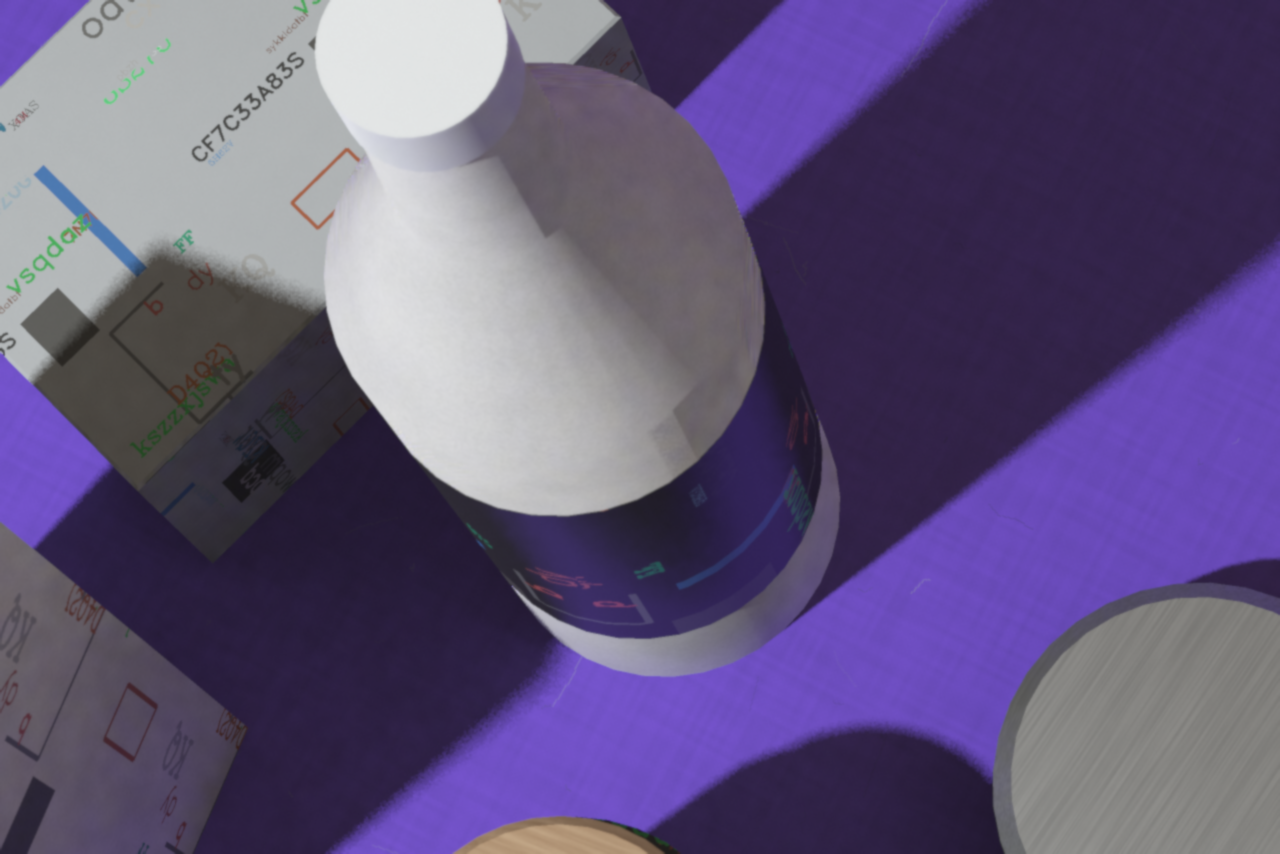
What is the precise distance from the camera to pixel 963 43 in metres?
0.968

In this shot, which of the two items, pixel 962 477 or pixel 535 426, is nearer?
pixel 535 426

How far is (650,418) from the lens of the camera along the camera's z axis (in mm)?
759

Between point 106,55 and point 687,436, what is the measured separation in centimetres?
20.4

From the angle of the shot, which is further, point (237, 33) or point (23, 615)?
point (237, 33)

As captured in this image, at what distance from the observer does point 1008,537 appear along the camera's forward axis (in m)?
0.937

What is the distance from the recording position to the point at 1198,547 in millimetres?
931

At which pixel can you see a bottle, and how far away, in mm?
(573, 338), 737 mm

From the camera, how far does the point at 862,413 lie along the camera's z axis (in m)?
0.949

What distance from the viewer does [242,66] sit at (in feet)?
3.005

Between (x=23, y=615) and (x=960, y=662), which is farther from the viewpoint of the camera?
(x=960, y=662)

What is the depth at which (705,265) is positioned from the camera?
0.755m

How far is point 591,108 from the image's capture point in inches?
29.14

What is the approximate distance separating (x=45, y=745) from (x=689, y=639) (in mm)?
149

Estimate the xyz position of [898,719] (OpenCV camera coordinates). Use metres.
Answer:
(0.056, 0.063, 0.930)

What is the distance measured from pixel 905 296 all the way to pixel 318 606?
0.147 m

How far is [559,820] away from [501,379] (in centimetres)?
12.3

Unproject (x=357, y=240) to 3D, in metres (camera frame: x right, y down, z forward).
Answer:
(-0.049, -0.032, 0.749)
